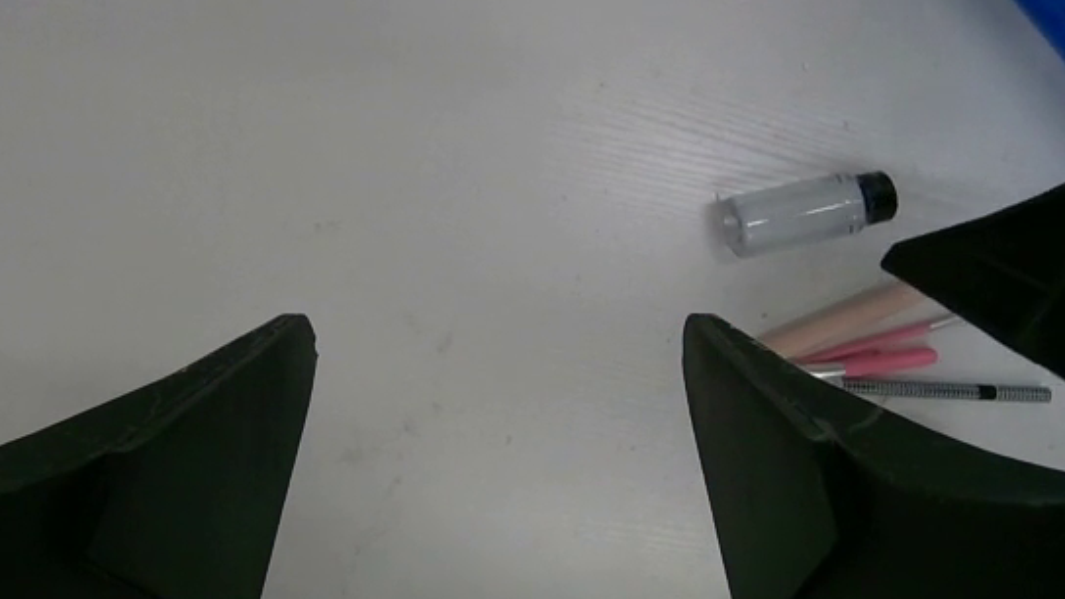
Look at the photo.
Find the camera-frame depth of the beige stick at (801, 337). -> approx. 44 centimeters
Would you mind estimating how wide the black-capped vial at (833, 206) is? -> approx. 3 centimeters
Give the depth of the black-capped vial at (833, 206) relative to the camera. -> approx. 42 centimeters
